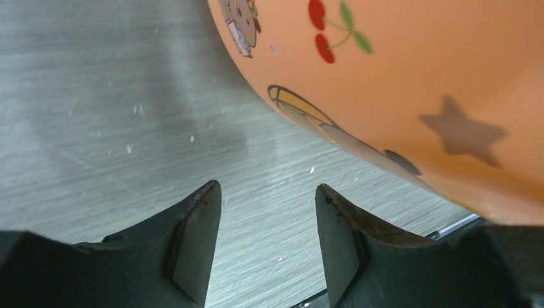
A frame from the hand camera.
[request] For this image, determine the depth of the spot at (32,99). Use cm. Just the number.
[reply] 12.7
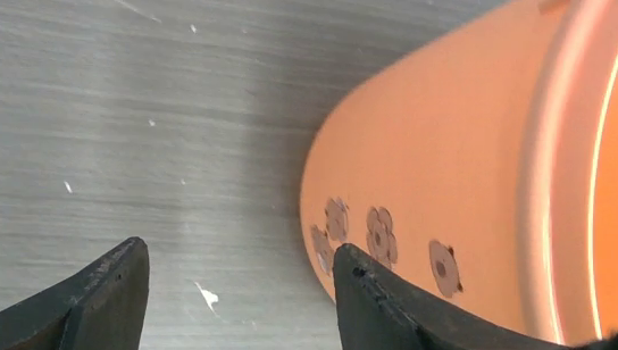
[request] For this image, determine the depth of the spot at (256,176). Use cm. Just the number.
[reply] 35.2
